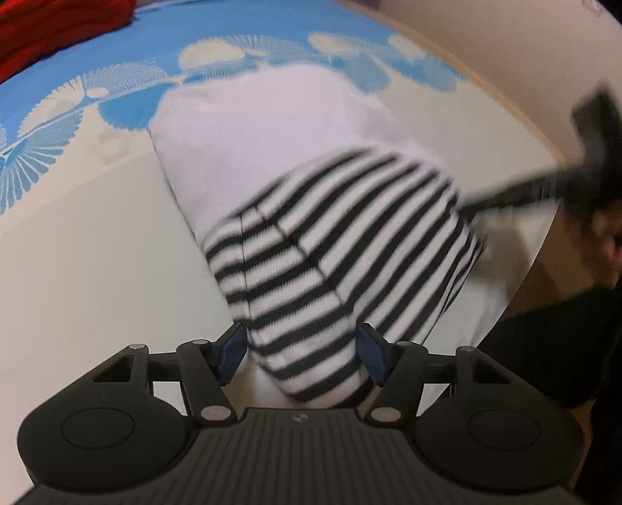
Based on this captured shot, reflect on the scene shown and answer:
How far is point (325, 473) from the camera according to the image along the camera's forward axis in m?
0.042

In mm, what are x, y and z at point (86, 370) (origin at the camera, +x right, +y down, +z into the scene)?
(-144, 75, 140)

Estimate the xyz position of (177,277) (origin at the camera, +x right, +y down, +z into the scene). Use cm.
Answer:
(-8.6, 1.3, 18.3)

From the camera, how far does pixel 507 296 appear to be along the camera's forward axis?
0.773 ft

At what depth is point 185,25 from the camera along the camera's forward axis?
0.443 metres

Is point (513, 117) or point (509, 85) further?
point (509, 85)

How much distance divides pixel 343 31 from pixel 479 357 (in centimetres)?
72.3

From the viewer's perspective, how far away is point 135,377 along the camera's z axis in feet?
0.227

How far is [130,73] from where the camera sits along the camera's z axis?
0.325 metres

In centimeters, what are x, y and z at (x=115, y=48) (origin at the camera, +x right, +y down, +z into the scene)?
(-38.3, -42.4, 37.1)

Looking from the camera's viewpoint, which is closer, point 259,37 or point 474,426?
point 474,426

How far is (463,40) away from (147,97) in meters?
1.151

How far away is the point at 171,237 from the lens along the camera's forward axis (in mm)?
195

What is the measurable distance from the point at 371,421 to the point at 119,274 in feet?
0.620

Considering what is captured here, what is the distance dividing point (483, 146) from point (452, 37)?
875 mm

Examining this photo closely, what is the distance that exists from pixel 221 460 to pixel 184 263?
163 millimetres

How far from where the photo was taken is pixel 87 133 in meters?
0.251

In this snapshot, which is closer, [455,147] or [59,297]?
[59,297]

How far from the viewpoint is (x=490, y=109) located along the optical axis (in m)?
0.483

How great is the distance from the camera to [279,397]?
6.22 inches

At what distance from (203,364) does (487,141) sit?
1.705 ft

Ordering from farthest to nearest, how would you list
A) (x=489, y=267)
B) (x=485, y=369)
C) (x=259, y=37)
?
(x=259, y=37) → (x=489, y=267) → (x=485, y=369)

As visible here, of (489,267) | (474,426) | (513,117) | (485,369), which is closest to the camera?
(474,426)
